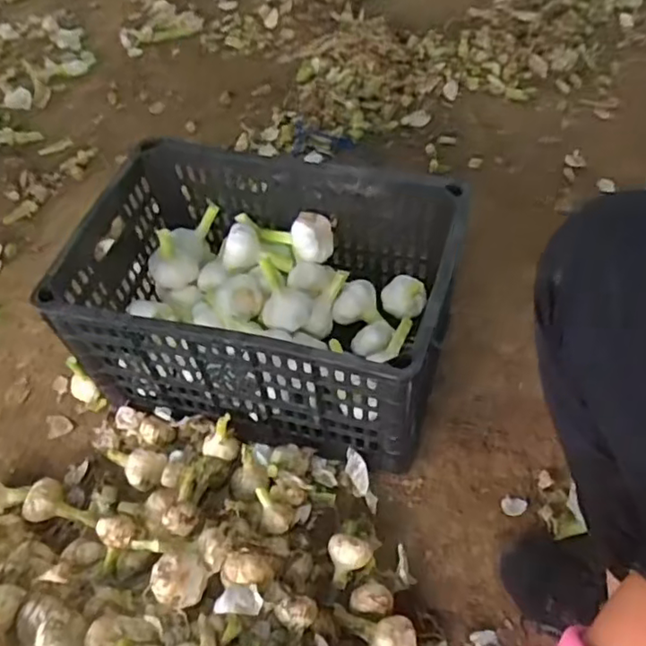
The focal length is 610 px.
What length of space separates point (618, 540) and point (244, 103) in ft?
3.808

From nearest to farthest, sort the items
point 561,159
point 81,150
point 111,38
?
point 561,159, point 81,150, point 111,38

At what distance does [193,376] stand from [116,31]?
3.986 feet

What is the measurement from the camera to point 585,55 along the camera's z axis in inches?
51.89

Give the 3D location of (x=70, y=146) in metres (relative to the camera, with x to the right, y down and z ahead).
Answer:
(-0.500, -0.340, 1.293)

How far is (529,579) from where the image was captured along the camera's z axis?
24.39 inches

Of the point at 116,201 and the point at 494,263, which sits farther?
the point at 494,263

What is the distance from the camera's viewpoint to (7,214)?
1.183m

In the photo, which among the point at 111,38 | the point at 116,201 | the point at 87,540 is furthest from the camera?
the point at 111,38

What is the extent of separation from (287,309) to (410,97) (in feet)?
2.305

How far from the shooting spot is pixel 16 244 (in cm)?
110.9

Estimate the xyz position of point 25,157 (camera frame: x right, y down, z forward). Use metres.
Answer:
(-0.591, -0.320, 1.295)

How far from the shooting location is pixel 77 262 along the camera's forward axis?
757 mm

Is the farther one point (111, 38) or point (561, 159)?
point (111, 38)

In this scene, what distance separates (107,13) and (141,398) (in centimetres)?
120.2

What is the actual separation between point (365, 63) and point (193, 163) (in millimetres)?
602

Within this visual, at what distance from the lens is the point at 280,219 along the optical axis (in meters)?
0.896

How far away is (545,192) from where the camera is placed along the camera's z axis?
1.098m

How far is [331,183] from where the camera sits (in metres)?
0.822

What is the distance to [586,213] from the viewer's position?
1.476 feet

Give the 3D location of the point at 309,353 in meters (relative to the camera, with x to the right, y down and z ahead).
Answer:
(-0.013, 0.034, 0.622)

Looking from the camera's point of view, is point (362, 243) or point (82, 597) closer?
point (82, 597)

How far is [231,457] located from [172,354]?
0.527 ft
